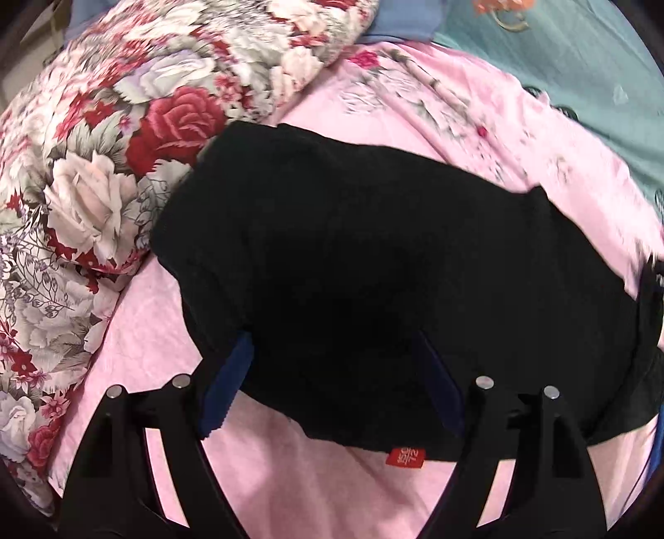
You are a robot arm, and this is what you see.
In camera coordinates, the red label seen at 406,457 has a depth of 9.9cm.
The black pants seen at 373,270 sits 14.0cm from the camera.
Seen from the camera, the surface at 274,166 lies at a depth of 15.6cm.
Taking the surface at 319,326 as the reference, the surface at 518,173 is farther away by 8.6cm.
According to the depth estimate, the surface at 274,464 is 10.7cm from the camera.
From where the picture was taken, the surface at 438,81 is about 26.6cm away.
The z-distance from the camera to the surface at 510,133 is 23.9cm.
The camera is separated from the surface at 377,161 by 17.6cm.
